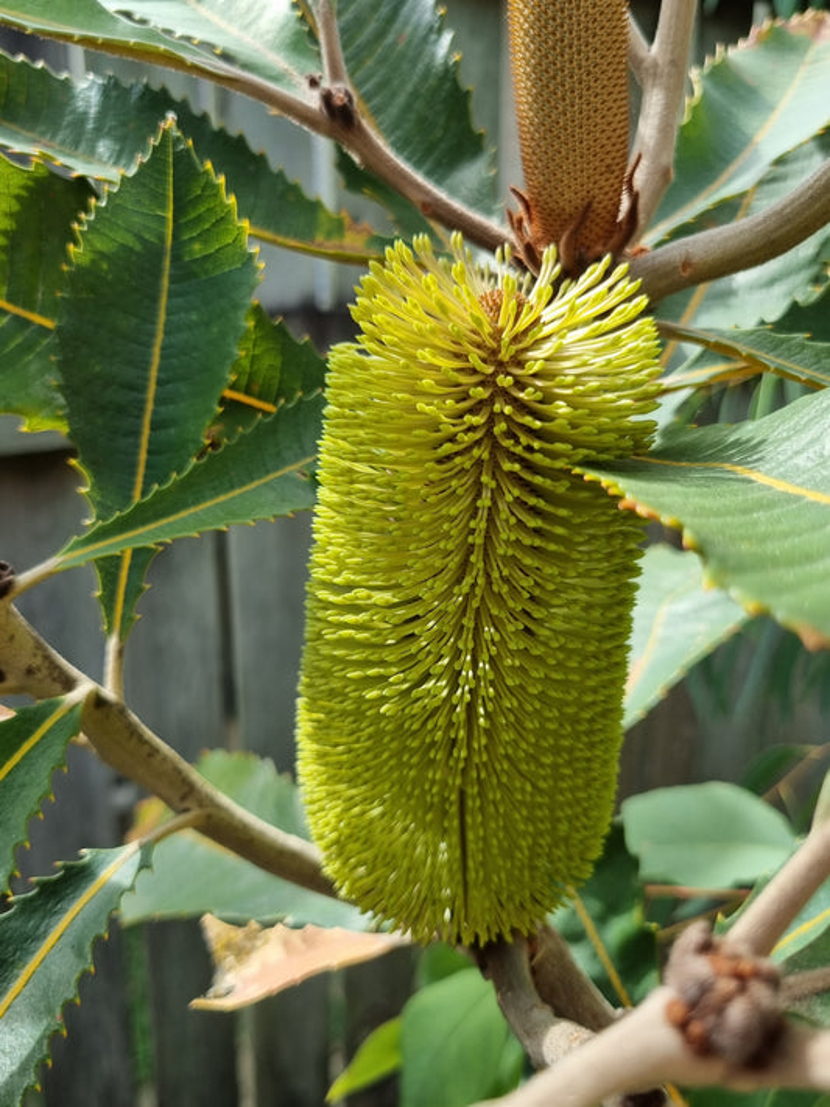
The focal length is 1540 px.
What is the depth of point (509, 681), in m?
0.37
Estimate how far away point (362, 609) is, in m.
0.38
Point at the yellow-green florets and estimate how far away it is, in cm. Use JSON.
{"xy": [474, 589], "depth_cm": 36.8}
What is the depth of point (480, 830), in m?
0.39
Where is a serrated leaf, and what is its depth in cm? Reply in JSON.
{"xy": [151, 337], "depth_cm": 42.6}
